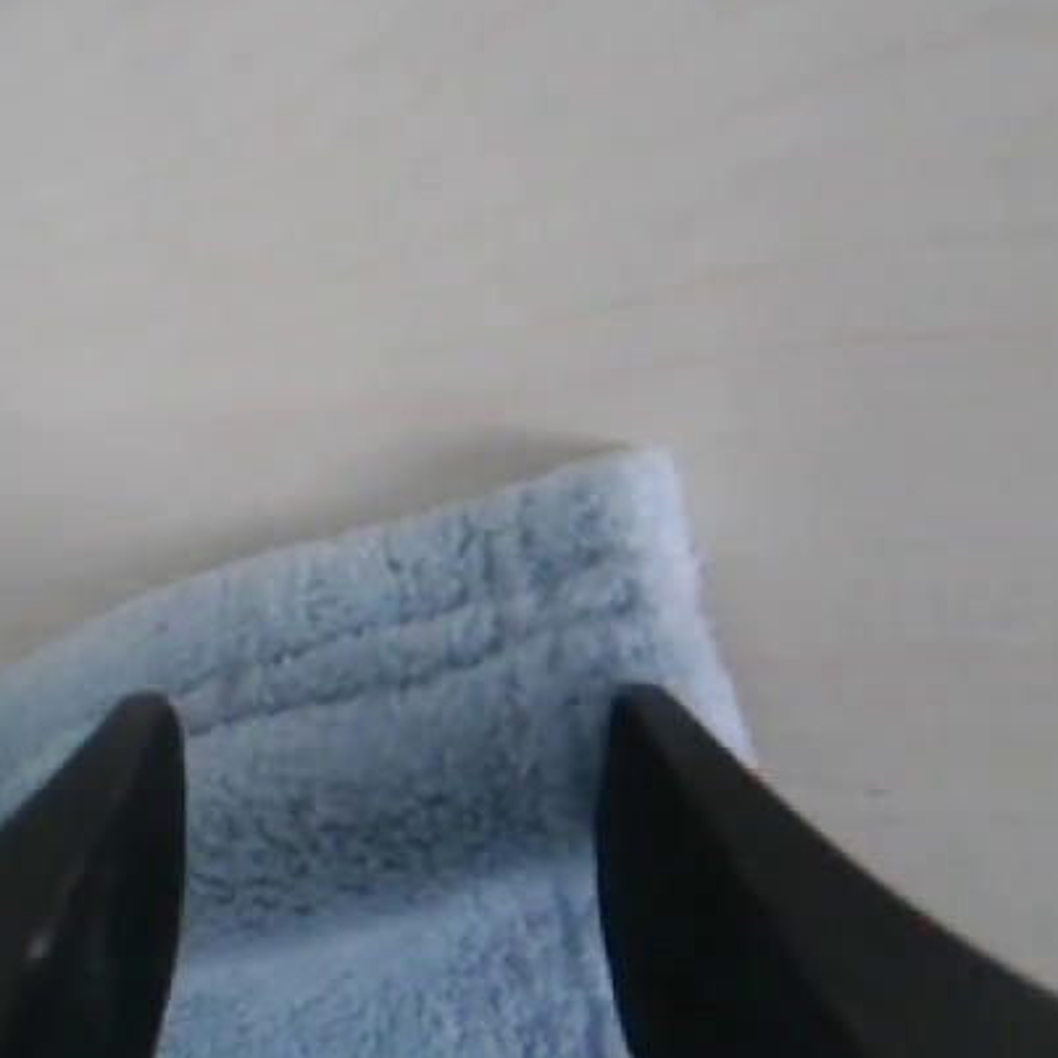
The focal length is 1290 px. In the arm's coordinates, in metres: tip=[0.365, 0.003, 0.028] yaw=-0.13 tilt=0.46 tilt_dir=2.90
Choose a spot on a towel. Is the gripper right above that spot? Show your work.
Towel: pixel (390, 690)
Where the gripper would land: (470, 699)
Error right in the image ≈ -0.009 m
Error up in the image ≈ -0.001 m
Image right, in the arm's axes = (cos(yaw), sin(yaw)) = (cos(-0.13), sin(-0.13)) = (0.992, -0.130)
Image up, in the arm's axes = (-sin(yaw), cos(yaw)) = (0.130, 0.992)
Move = error right · image right + error up · image up = -0.009 · (0.992, -0.130) + (-0.001) · (0.130, 0.992) = (-0.009, 0.000) m
New position = tip + move = (0.365, 0.003) + (-0.009, 0.000) = (0.356, 0.003) m
Length of the move = √((-0.009)² + 0.000²) = 0.009 m
Lined up (within 0.02 m)? 0.009 < 0.02, so yes
